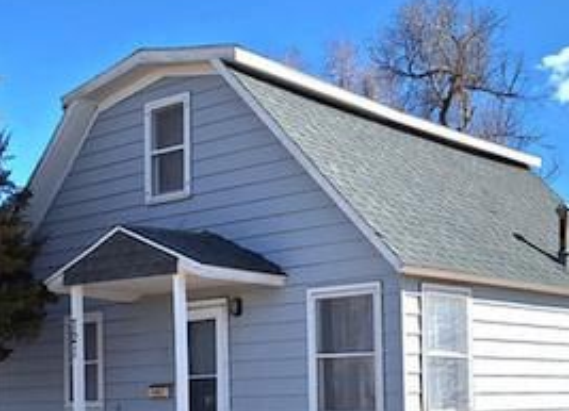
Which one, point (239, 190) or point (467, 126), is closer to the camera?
point (239, 190)

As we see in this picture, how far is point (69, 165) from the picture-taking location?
15.4m

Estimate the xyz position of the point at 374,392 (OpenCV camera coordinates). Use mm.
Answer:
(917, 1928, 11106)

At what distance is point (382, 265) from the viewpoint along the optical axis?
11.0 metres

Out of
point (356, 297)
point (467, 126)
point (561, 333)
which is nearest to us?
point (356, 297)

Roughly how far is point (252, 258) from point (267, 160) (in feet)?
3.81

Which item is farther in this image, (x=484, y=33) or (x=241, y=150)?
(x=484, y=33)

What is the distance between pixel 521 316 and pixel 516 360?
0.55 metres

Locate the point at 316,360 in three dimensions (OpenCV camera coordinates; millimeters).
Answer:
(337, 1641, 11470)

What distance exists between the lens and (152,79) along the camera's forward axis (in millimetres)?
14050

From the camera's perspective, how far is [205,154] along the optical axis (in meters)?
13.2

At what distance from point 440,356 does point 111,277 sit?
362 centimetres

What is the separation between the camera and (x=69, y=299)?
14738mm

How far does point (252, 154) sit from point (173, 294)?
183 centimetres

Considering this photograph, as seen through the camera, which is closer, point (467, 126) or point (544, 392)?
point (544, 392)

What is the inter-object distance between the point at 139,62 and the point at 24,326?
11.9 ft

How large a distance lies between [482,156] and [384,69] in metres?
15.8

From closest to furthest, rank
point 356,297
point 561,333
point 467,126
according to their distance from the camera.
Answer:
point 356,297, point 561,333, point 467,126

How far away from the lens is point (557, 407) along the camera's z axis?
13.0 meters

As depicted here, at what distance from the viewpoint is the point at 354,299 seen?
11.4m

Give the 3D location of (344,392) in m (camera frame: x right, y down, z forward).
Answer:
(0.62, 1.97, 11.39)

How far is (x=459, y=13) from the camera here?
105 feet

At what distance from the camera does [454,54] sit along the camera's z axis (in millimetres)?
31692
